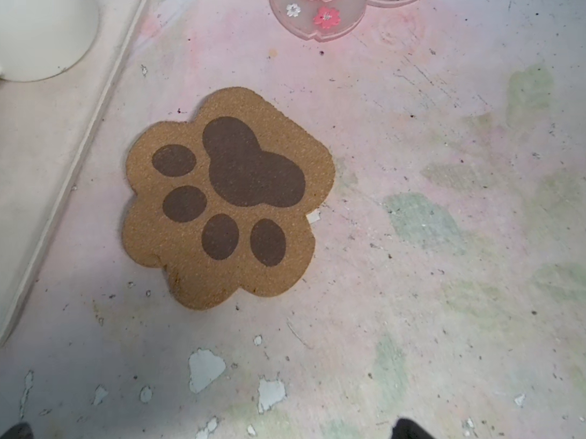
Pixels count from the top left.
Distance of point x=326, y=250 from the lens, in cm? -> 21.4
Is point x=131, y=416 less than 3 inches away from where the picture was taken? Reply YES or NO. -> NO
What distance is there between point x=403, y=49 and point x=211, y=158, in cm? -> 14.8
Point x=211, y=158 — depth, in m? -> 0.209
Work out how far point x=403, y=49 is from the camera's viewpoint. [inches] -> 10.3
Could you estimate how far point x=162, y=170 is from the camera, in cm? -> 19.9
